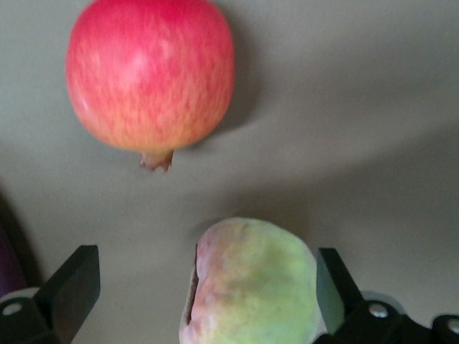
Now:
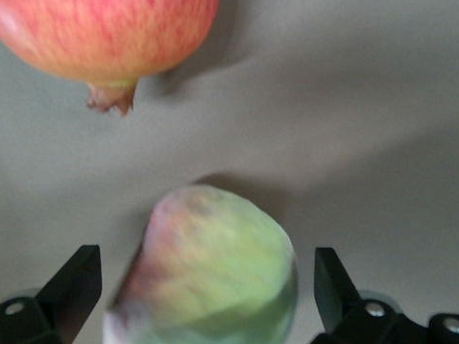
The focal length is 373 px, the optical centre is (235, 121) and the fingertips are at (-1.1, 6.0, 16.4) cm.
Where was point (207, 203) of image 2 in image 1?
[239, 231]
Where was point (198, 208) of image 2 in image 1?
[233, 236]
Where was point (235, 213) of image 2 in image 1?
[261, 235]
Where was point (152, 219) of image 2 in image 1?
[200, 251]
